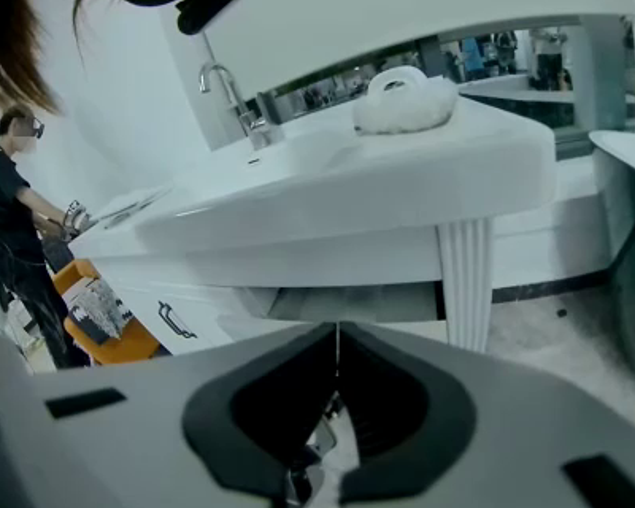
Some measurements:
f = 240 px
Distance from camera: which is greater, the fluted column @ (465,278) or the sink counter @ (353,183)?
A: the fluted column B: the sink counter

A: the fluted column

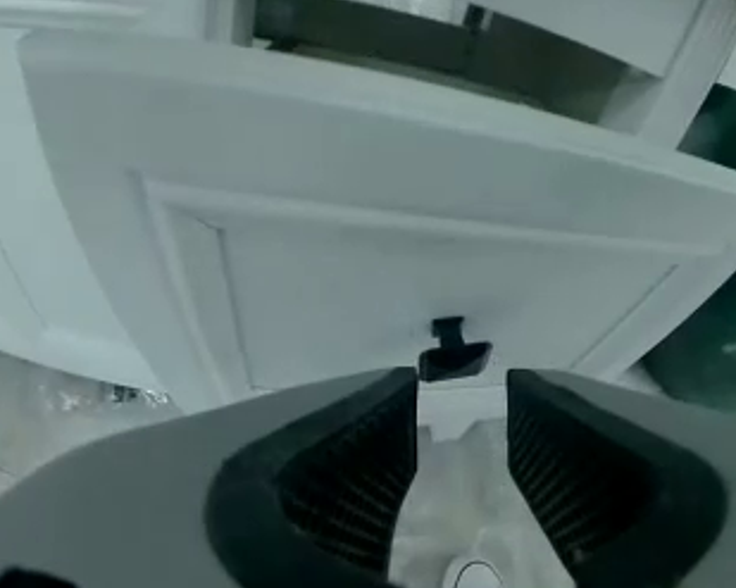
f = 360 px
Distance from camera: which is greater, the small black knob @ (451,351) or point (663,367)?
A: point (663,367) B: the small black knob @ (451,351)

A: point (663,367)

